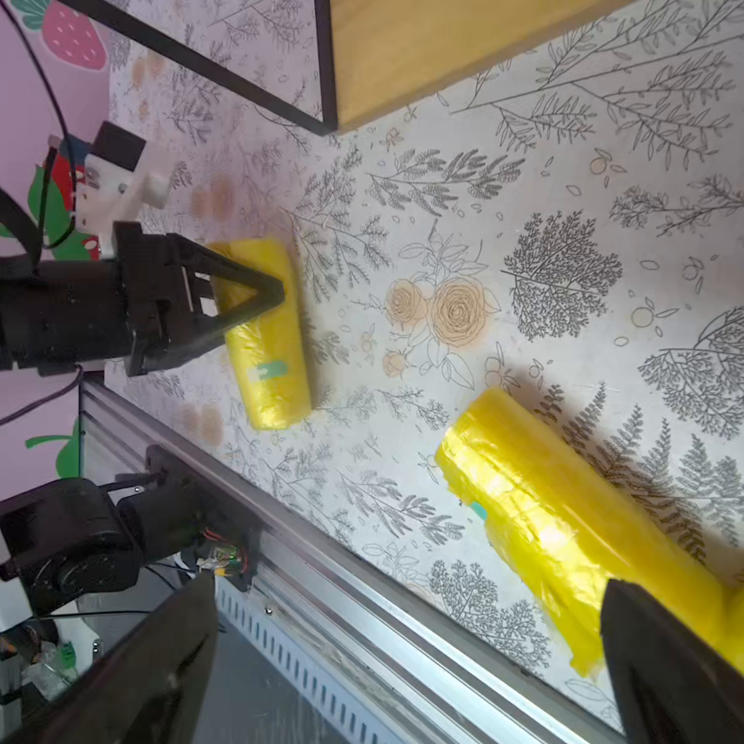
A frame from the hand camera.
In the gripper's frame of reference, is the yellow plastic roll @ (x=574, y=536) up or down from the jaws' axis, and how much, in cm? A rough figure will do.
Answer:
5 cm down
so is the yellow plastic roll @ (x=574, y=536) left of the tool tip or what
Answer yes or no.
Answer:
No
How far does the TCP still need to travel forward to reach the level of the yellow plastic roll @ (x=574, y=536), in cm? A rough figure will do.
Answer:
Roughly 7 cm
